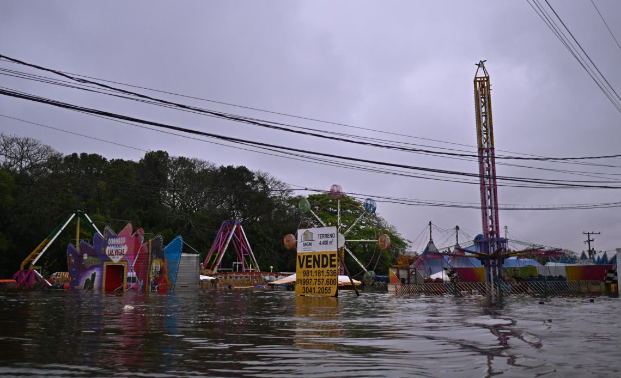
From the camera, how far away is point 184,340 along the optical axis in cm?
932

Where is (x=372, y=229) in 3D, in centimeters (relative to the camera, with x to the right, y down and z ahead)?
(892, 585, 7238)

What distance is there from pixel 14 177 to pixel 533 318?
56233 millimetres

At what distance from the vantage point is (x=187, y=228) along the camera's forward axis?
67750mm

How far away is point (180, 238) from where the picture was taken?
37656 mm

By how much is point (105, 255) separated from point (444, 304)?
2899 centimetres

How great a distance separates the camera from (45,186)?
5666 cm

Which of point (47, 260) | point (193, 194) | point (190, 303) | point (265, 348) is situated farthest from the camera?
point (193, 194)

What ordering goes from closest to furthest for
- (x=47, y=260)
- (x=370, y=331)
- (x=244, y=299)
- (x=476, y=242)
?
(x=370, y=331)
(x=244, y=299)
(x=476, y=242)
(x=47, y=260)

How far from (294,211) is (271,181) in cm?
627

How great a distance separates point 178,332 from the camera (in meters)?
10.6

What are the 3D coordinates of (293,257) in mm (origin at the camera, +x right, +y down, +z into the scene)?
(-2504, 10304, 75625)

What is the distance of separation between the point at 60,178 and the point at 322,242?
46088mm

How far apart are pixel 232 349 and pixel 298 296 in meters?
21.2

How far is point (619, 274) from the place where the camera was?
35781 millimetres

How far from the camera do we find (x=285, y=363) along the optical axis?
6.80 metres

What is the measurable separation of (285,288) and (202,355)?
45.7 meters

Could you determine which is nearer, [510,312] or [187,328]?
[187,328]

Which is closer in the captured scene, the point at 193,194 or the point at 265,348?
the point at 265,348

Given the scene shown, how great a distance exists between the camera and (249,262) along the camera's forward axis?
223ft

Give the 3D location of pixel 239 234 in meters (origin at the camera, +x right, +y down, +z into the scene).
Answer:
(-9.05, 5.79, 63.91)

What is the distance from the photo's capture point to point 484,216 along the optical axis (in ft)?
135

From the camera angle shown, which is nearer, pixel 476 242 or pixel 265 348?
pixel 265 348
